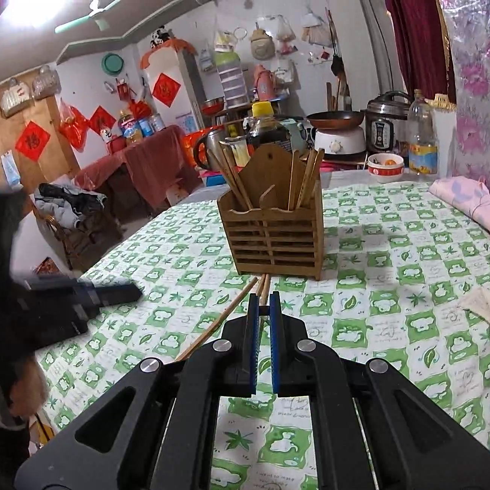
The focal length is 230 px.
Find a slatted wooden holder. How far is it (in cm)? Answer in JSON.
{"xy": [269, 239], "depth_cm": 33.8}
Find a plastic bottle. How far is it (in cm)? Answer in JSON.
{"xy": [422, 140], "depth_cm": 54.9}
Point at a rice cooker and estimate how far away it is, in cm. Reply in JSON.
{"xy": [387, 133], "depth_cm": 73.7}
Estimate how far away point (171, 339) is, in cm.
29.0
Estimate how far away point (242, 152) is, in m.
1.067
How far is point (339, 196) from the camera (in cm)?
58.4
